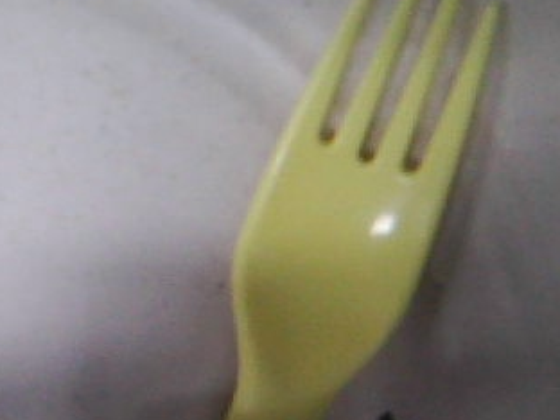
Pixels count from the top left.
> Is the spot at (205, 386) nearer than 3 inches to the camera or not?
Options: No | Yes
No
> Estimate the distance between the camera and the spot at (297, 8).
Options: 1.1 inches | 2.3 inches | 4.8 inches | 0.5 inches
4.8 inches
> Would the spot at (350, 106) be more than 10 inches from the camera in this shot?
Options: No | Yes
No
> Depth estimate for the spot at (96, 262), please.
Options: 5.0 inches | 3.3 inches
5.0 inches
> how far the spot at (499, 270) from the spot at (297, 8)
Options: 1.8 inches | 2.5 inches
1.8 inches
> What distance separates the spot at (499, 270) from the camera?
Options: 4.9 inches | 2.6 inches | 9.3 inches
4.9 inches
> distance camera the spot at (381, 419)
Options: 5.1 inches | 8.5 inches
5.1 inches
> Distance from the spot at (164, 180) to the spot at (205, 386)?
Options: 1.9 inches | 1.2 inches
1.2 inches
